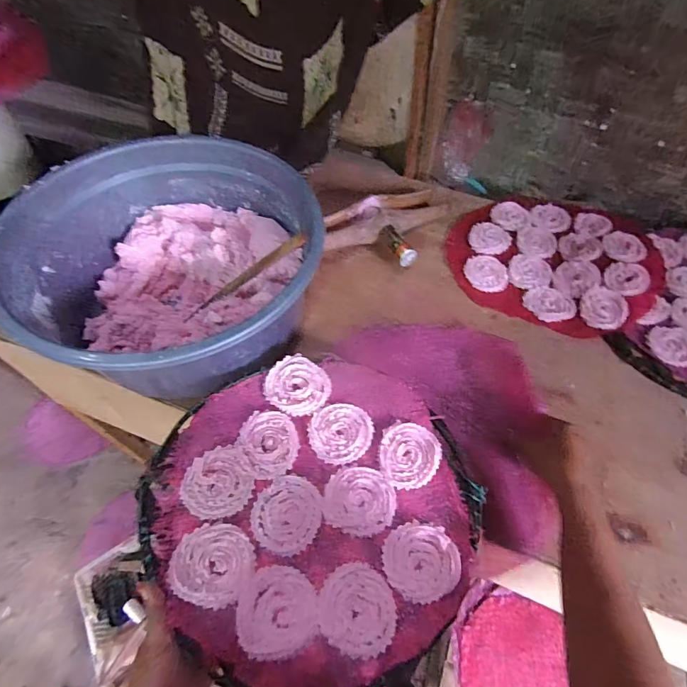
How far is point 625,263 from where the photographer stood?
0.714 m

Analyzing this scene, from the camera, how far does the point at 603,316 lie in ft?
2.168

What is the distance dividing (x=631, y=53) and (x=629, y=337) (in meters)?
0.518

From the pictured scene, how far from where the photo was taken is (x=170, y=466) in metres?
0.465

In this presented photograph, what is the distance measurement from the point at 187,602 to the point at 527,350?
0.569m

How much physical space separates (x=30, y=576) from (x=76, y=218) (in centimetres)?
133.7

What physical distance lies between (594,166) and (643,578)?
0.801m

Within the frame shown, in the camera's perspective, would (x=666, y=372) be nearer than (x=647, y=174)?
Yes

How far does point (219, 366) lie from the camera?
0.534 m

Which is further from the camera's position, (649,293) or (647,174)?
(647,174)

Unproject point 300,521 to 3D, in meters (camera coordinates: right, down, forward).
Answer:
(-0.045, 0.189, 0.429)

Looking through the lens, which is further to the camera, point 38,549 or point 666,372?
point 38,549

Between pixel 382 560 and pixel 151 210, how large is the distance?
25.75 inches

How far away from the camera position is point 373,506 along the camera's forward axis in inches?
17.20

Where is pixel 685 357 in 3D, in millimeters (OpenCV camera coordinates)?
(531, 23, 613)

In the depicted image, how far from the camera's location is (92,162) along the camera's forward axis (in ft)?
2.068

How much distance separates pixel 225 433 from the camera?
1.601 feet

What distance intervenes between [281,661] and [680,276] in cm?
84.4

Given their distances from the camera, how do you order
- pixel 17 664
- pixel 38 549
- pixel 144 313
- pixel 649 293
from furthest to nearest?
pixel 38 549, pixel 17 664, pixel 649 293, pixel 144 313

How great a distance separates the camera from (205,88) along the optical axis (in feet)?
2.710

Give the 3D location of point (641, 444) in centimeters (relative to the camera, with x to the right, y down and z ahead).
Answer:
(41.9, 14.2, 55.3)

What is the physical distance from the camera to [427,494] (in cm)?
45.2

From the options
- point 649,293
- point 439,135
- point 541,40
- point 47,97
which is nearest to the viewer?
point 649,293
